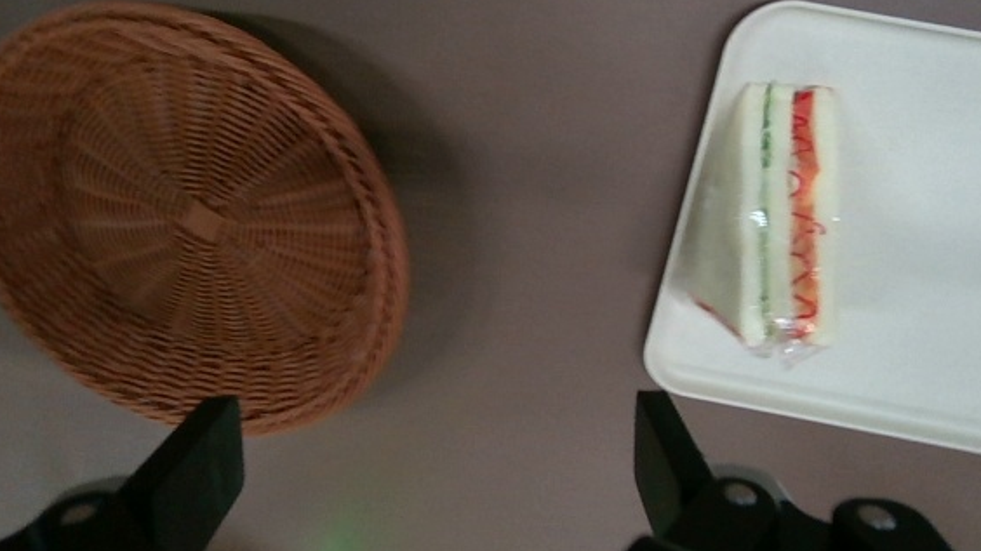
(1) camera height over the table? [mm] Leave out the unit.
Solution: 389
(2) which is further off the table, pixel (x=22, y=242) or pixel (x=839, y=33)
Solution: pixel (x=22, y=242)
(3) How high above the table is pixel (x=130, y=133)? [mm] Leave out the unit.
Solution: 15
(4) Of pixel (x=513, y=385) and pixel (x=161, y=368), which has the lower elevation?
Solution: pixel (x=513, y=385)
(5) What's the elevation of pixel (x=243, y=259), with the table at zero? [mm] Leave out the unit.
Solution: 16
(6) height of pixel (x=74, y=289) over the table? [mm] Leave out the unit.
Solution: 26
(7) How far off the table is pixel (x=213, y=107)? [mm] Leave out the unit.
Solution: 16
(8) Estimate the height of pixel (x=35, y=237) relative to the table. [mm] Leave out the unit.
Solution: 29
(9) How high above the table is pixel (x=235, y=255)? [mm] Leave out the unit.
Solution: 16
